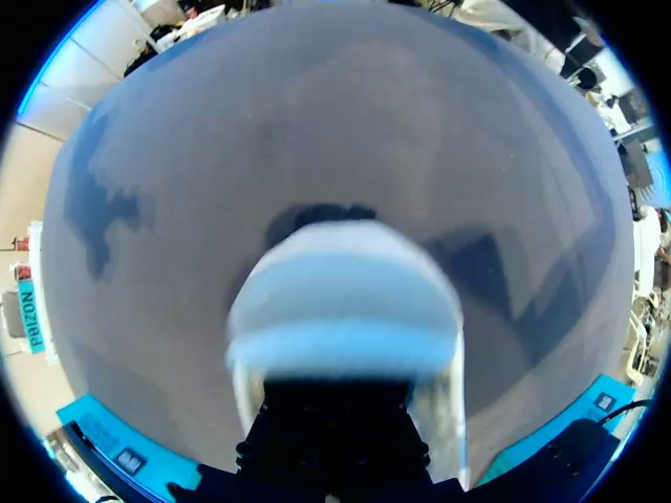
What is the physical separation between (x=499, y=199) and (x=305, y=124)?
168 millimetres

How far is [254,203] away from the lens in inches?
5.82

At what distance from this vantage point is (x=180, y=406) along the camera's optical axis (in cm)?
15.4

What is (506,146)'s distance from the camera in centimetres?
14.1

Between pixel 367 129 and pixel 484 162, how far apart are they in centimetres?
10.3

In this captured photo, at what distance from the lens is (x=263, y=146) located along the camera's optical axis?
0.485 feet

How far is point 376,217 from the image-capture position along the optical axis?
14.5 centimetres

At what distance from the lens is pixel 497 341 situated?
142 millimetres

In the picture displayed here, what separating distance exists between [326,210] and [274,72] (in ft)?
0.489

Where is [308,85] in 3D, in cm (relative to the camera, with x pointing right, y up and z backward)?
(-2.1, 14.6, -14.7)

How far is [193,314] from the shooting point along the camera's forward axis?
15.0 centimetres

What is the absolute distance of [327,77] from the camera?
0.146 meters

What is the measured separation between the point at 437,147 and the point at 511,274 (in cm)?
12.0

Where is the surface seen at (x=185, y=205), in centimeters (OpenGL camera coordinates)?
(-12.3, 4.2, -15.0)

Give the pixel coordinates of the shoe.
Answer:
[347,304]
